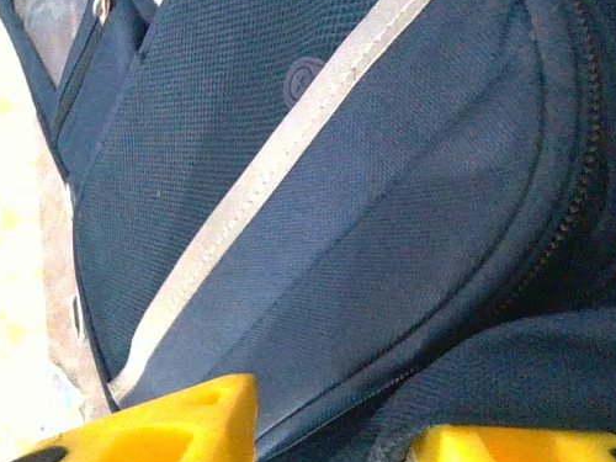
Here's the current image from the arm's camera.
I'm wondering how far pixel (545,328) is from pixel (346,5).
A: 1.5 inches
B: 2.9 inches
B
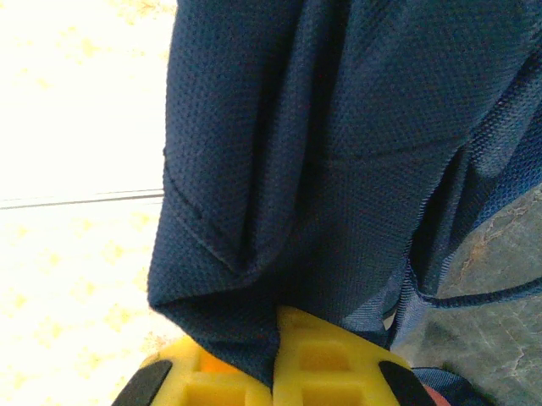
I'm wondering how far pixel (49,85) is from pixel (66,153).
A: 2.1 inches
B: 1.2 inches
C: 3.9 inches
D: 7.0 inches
D
